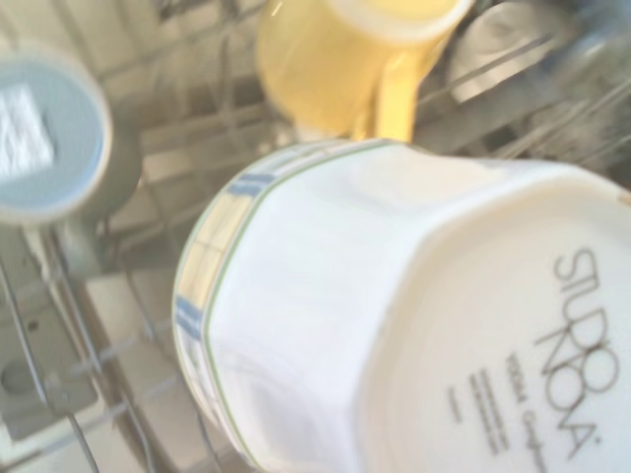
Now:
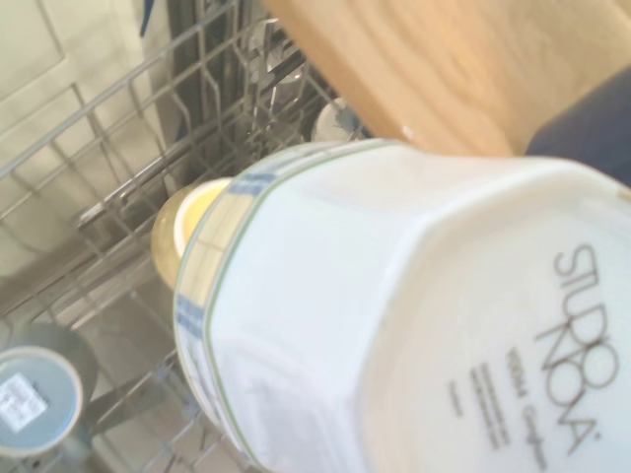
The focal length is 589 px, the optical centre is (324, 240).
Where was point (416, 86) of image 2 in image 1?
out of view
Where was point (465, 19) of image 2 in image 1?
out of view
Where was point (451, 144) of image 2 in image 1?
out of view
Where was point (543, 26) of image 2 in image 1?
out of view
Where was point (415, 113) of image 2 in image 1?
out of view
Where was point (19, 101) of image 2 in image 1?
out of view
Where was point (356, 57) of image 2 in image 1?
out of view
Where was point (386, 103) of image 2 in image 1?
out of view
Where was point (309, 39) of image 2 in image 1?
out of view
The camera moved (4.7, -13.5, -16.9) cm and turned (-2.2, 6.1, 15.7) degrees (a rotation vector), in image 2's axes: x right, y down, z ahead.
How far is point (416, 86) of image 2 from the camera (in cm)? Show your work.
Match in image 1: out of view, so can't triangulate
Depth ~ 30.0 cm
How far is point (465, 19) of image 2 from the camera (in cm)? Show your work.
Match in image 1: out of view, so can't triangulate
Depth ~ 31.4 cm
